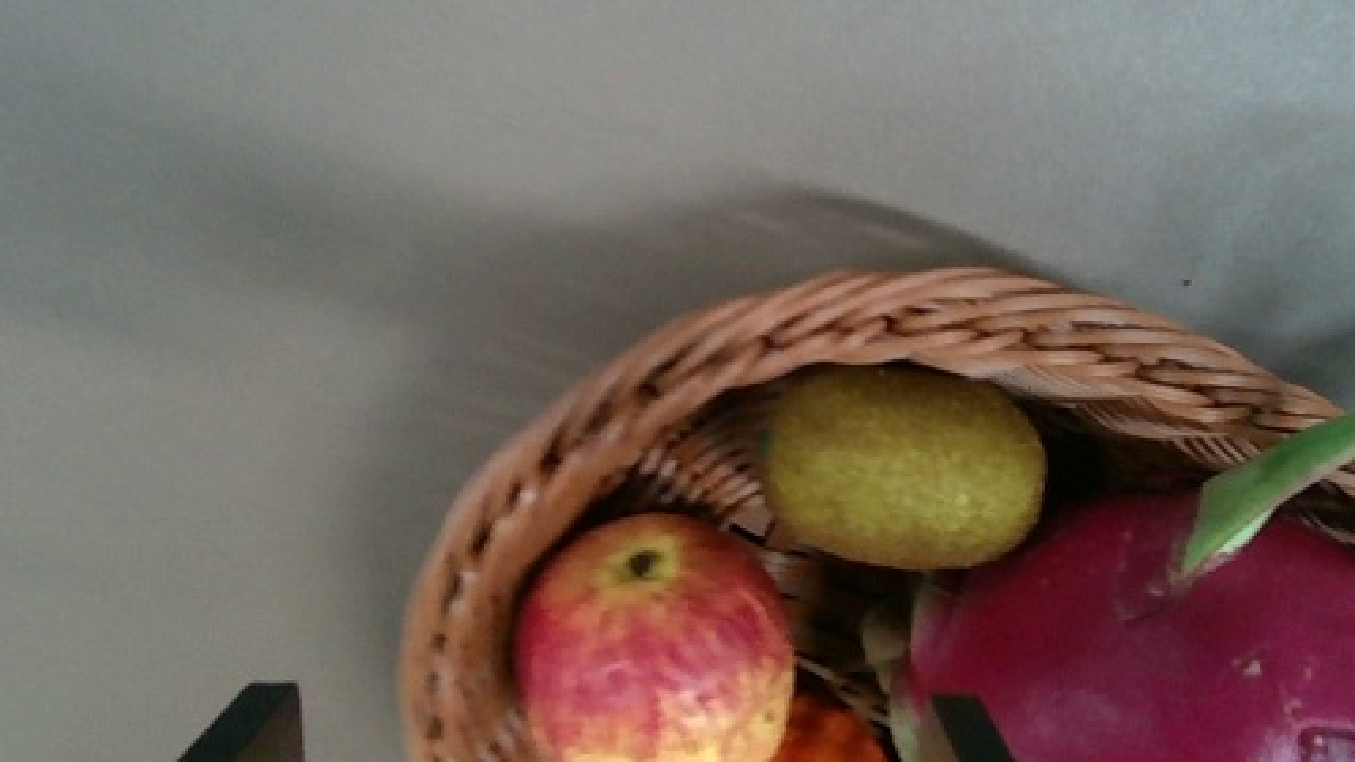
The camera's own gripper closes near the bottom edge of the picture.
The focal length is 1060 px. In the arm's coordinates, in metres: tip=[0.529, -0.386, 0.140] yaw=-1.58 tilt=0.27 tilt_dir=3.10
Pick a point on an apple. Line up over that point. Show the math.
Apple: at (651, 630)
Going straight down, the gripper lands at: (641, 470)
Error right in the image ~ 0.002 m
Error up in the image ~ -0.028 m
Image right, in the arm's axes = (cos(yaw), sin(yaw)) = (cos(-1.58), sin(-1.58)) = (-0.009, -1.000)
Image up, in the arm's axes = (-sin(yaw), cos(yaw)) = (1.000, -0.009)
Move = error right * image right + error up * image up = 0.002 * (-0.009, -1.000) + (-0.028) * (1.000, -0.009) = (-0.028, -0.002) m
Target = tip + move = (0.529, -0.386) + (-0.028, -0.002) = (0.501, -0.388) m
Length of the move = sqrt((-0.028)**2 + (-0.002)**2) = 0.028 m
Lined up before moving (within 0.02 m)? 0.028 >= 0.02, so no
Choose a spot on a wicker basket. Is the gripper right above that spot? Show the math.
Wicker basket: at (1116, 382)
Going straight down, the gripper lands at: (641, 470)
Error right in the image ~ 0.104 m
Error up in the image ~ 0.029 m
Image right, in the arm's axes = (cos(yaw), sin(yaw)) = (cos(-1.58), sin(-1.58)) = (-0.009, -1.000)
Image up, in the arm's axes = (-sin(yaw), cos(yaw)) = (1.000, -0.009)
Move = error right * image right + error up * image up = 0.104 * (-0.009, -1.000) + 0.029 * (1.000, -0.009) = (0.028, -0.104) m
Target = tip + move = (0.529, -0.386) + (0.028, -0.104) = (0.557, -0.490) m
Length of the move = sqrt(0.028**2 + (-0.104)**2) = 0.108 m
Lined up (within 0.02 m)? 0.108 >= 0.02, so no
